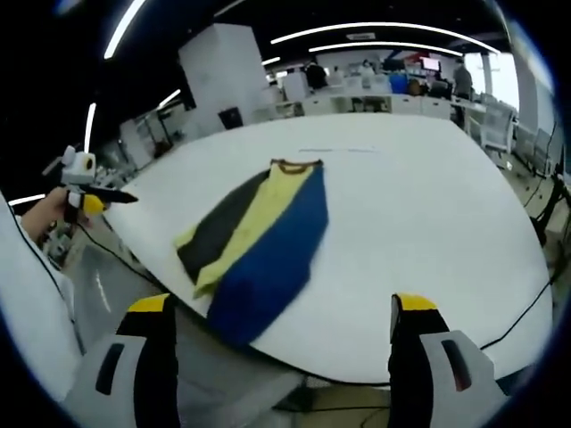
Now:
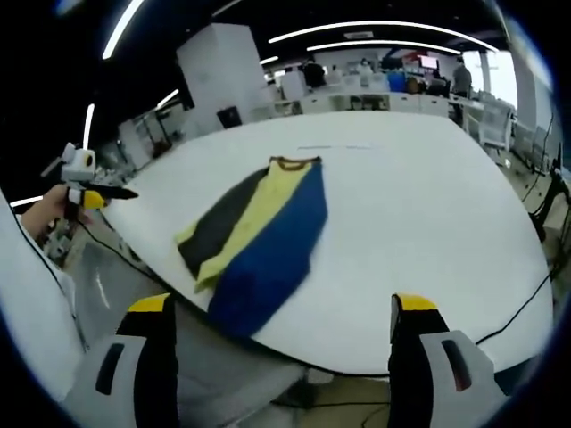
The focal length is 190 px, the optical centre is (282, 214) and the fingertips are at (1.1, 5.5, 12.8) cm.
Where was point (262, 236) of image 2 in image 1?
[262, 242]
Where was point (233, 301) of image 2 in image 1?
[232, 308]
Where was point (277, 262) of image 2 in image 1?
[276, 269]
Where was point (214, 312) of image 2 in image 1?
[213, 319]
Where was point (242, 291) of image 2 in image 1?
[241, 297]
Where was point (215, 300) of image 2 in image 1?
[214, 306]
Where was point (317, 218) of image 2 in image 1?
[318, 223]
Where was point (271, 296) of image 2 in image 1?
[271, 303]
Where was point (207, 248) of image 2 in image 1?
[206, 252]
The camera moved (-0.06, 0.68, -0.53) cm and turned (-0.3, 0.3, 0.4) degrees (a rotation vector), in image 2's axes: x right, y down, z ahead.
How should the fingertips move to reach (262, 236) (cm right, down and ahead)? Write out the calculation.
Match in image 1: (262, 242)
Lens distortion: small
Corrected for the turn = (262, 242) rotated by (0.3, -0.3, -0.4) degrees = (261, 241)
Parallax in y = 241 − 236 = 5 px, too small to triangulate
Depth by eye ≈ 30.4 cm
Right of the camera = (x − centre x) × depth / focal length = (262 − 282) × 30.4 / 190 = -3.2 cm
Down from the camera = (y − centre y) × depth / focal length = (236 − 214) × 30.4 / 190 = 3.5 cm
From the fingertips = (right, down, depth) − fingertips = (-3.2, 3.5, 30.4) − (1.1, 5.5, 12.8) = (-4.3, -2.0, 17.6) cm
Would the fingertips close on that exact spot? no
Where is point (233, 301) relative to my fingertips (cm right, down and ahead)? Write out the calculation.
Match in image 1: (232, 308)
Lens distortion: too large to triangulate
Depth by eye ≈ 23.0 cm
Right of the camera ≈ -6.6 cm
Down from the camera ≈ 11.7 cm
From the fingertips = (right, down, depth) − fingertips = (-6.6, 11.7, 23.0) − (1.1, 5.5, 12.8) = (-7.7, 6.2, 10.2) cm
Would the fingertips close on that exact spot? no
